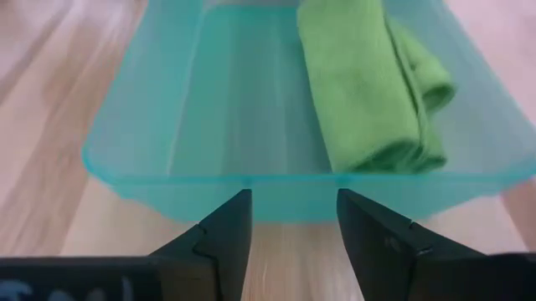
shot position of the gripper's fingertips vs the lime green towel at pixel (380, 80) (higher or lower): Lower
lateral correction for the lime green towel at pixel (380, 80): Right
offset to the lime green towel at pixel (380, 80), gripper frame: 0.056m to the right, 0.038m up, 0.072m forward
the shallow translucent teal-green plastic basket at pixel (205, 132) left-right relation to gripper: Left
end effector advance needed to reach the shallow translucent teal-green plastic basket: 0.102m
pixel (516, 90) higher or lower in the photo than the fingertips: Higher
